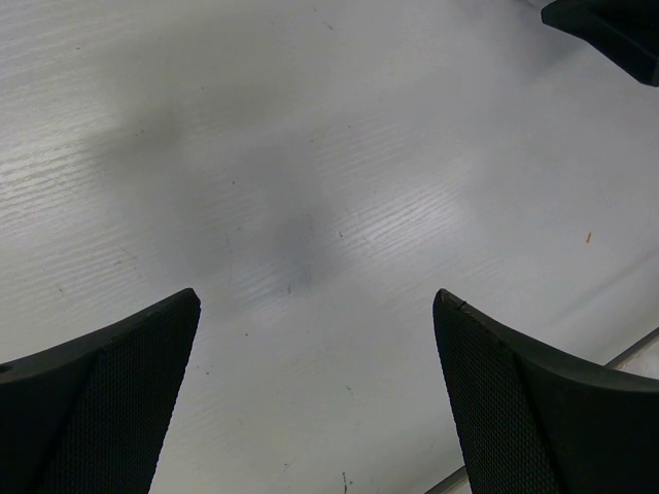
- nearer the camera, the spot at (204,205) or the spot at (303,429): spot at (204,205)
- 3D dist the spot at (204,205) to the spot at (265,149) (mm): 48
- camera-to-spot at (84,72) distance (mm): 193
